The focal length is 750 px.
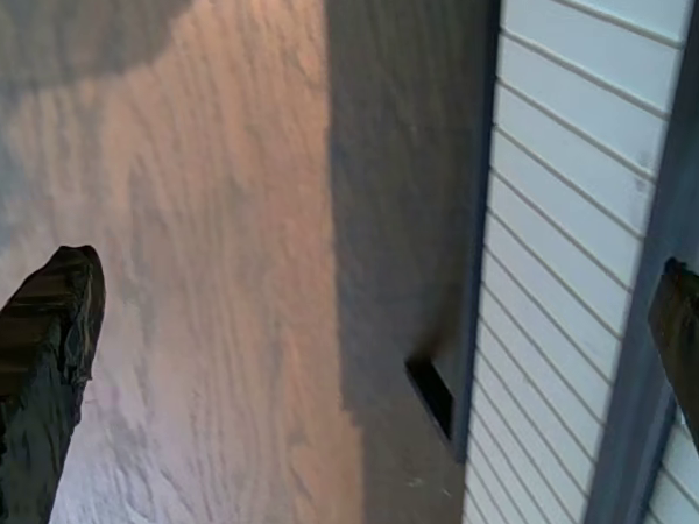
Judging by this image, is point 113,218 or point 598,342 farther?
point 113,218

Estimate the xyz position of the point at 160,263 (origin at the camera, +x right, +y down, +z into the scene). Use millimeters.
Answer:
(-120, 1, 469)

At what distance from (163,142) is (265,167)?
6.2 centimetres

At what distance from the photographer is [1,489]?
0.082 m

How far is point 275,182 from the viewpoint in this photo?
467mm

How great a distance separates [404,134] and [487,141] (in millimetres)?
116

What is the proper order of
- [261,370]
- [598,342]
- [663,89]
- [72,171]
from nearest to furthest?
[663,89], [598,342], [72,171], [261,370]

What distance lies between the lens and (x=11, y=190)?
422 mm

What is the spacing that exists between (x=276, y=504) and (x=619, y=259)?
16.34 inches

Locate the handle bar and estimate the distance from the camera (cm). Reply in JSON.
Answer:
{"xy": [680, 192], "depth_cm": 21.7}

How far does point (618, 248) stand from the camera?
0.892 ft

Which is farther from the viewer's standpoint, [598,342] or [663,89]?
[598,342]

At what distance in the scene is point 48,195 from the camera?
42.9 cm

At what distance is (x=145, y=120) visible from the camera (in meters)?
0.425

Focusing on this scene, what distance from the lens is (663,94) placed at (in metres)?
0.236

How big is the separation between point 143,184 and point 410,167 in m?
0.167

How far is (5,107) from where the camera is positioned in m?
0.401

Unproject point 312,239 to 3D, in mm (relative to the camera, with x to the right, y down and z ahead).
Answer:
(-25, -14, 493)
